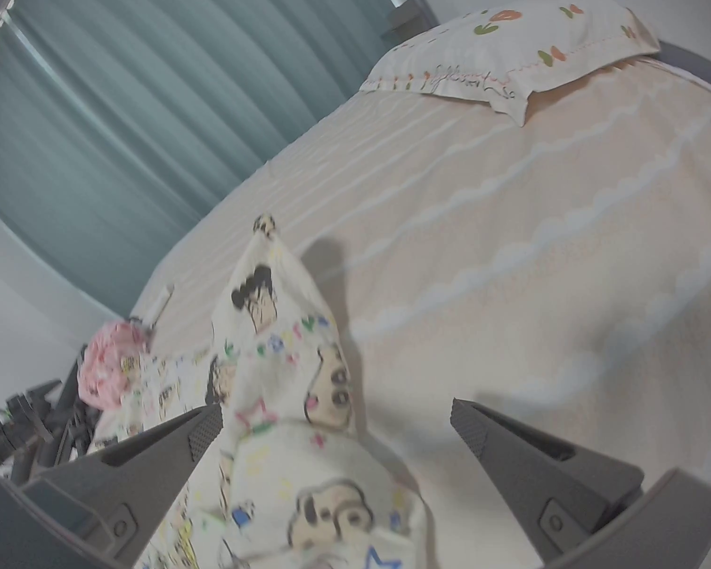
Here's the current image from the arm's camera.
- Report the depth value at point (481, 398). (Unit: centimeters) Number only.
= 10.3
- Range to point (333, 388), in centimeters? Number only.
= 13.1
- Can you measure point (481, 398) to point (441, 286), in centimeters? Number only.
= 7.3
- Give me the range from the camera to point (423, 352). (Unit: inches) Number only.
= 5.3
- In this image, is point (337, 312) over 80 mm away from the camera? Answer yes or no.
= yes
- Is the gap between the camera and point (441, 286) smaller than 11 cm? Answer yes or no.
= no
